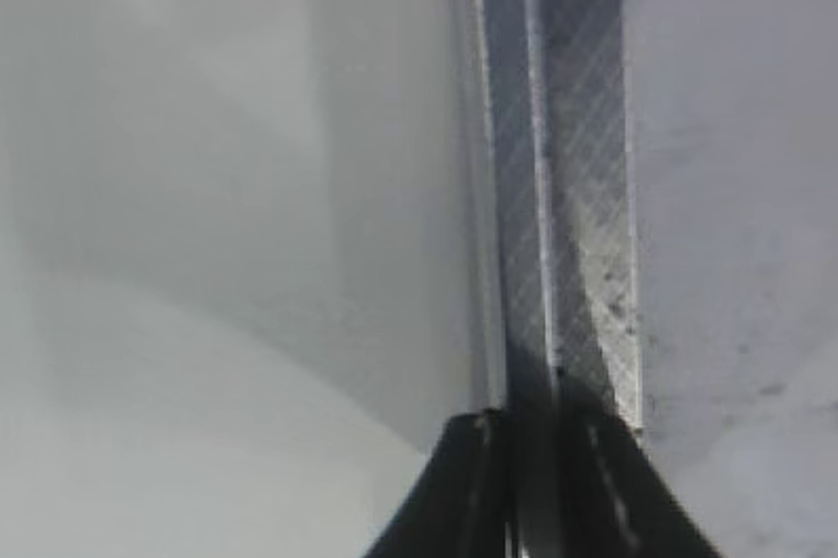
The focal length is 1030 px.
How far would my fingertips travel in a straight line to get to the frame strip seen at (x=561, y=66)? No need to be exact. 5 cm away.
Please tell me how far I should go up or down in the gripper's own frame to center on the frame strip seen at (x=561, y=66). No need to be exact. It's 5 cm up in the gripper's frame.
